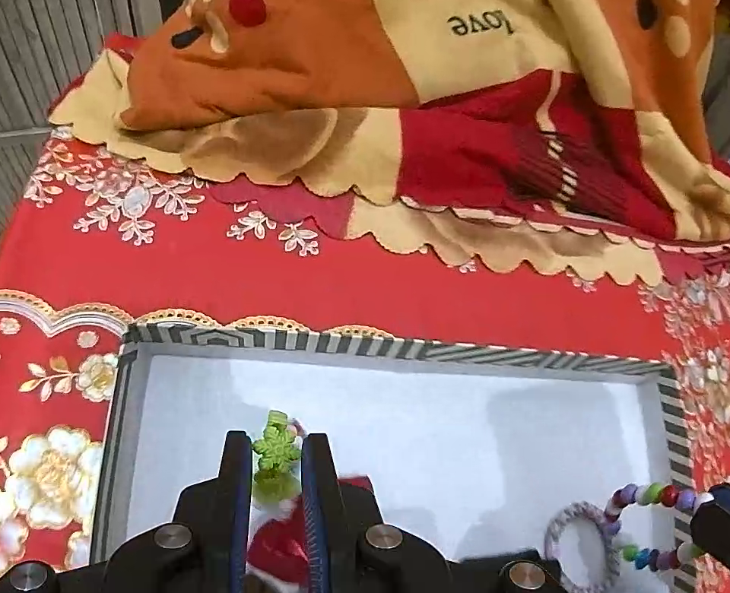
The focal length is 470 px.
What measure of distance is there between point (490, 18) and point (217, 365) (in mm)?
329

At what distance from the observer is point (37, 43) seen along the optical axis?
0.45 metres

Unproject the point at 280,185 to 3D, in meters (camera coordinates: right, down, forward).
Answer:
(-0.055, -0.074, 0.303)

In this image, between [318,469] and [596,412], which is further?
[596,412]

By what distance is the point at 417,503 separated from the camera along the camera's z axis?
0.732 ft

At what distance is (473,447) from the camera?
24.4 centimetres

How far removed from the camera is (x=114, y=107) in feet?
0.99

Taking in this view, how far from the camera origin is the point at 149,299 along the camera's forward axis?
25.0 centimetres

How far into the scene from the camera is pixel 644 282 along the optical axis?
342 millimetres

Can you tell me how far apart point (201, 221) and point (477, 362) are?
187mm

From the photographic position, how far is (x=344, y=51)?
306mm

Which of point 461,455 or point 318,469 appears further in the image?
point 461,455

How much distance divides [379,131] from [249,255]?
121 mm

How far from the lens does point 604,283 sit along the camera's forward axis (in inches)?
13.01

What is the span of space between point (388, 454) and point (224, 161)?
0.701ft

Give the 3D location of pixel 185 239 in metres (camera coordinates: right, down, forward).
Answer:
(-0.110, -0.037, 0.274)

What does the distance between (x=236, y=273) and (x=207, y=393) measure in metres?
0.08

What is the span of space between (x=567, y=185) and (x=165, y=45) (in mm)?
331

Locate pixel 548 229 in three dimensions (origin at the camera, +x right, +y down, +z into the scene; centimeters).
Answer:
(14.1, -5.2, 33.7)

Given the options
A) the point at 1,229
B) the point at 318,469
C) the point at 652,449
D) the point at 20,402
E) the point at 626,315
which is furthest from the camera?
the point at 1,229

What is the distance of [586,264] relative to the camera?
0.33 metres

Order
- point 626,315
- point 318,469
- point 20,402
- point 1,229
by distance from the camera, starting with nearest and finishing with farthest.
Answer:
1. point 318,469
2. point 20,402
3. point 626,315
4. point 1,229

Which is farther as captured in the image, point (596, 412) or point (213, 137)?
point (213, 137)
